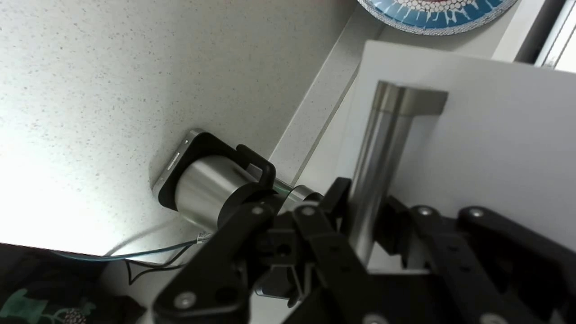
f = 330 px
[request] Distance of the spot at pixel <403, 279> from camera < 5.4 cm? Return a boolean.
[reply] False
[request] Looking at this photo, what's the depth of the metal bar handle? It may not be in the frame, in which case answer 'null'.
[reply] Roughly 13.0 cm
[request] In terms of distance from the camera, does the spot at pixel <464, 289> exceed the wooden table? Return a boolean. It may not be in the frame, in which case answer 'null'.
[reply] null
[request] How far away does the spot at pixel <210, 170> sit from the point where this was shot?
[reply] Roughly 65.1 cm
